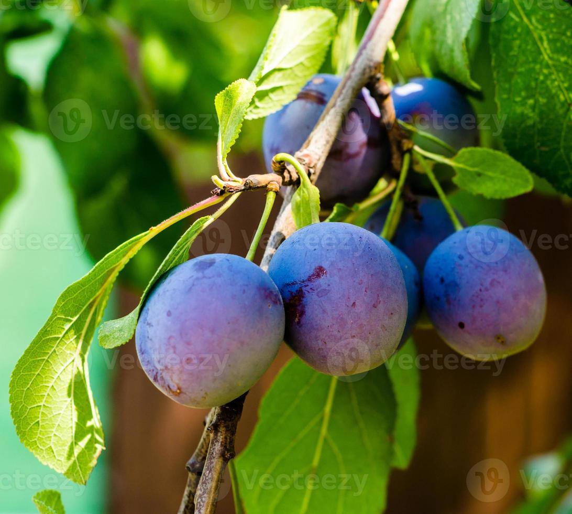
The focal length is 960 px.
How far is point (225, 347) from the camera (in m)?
0.223
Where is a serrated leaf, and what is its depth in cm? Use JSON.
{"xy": [66, 373], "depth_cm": 25.6}
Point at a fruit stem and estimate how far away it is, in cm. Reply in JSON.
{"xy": [396, 201], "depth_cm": 30.5}
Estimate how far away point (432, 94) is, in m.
0.329
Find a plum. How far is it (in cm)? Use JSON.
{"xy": [340, 297], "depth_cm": 23.3}
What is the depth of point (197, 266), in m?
0.232
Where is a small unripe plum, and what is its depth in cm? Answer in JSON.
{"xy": [210, 329], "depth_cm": 22.3}
